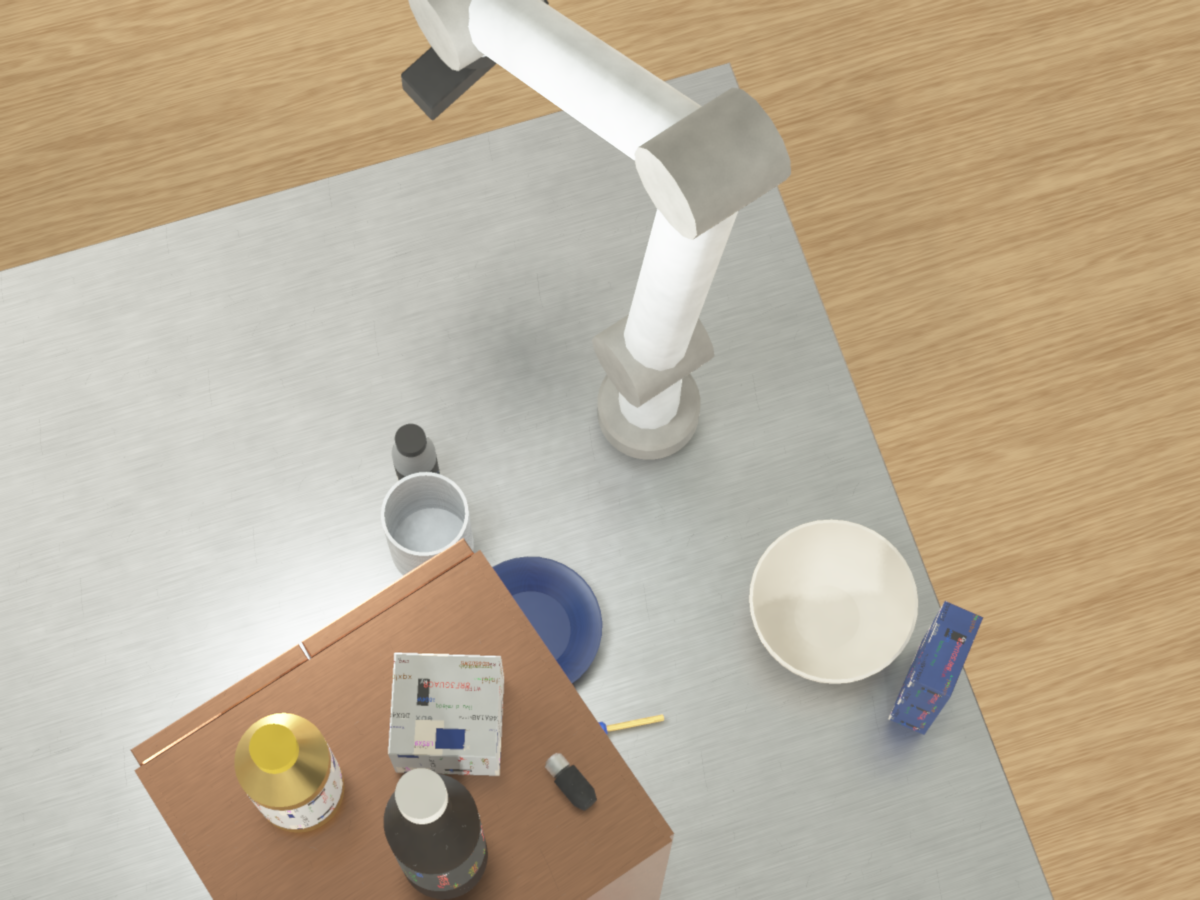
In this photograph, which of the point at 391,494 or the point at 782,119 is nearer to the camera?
the point at 391,494

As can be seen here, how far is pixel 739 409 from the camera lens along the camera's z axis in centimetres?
227.6

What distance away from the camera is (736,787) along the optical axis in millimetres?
2147

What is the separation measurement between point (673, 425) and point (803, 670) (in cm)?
28.1

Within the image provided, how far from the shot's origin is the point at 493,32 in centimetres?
178.2

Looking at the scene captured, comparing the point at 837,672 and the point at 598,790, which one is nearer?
the point at 598,790

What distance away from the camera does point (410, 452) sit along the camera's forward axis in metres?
2.112

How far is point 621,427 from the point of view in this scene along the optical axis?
2.231 meters

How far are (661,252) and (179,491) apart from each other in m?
0.691

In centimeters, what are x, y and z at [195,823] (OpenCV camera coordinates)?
(-27.9, 25.8, 152.9)

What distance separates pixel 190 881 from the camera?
211.4 cm

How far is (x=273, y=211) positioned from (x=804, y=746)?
0.791m

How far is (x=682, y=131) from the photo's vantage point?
1616 millimetres

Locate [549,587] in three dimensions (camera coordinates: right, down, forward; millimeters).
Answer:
(-50, 137, 2204)

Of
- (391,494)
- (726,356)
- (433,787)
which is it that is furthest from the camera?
(726,356)

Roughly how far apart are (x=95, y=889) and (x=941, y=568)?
1.458m

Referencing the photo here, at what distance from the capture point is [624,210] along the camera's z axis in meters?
2.349
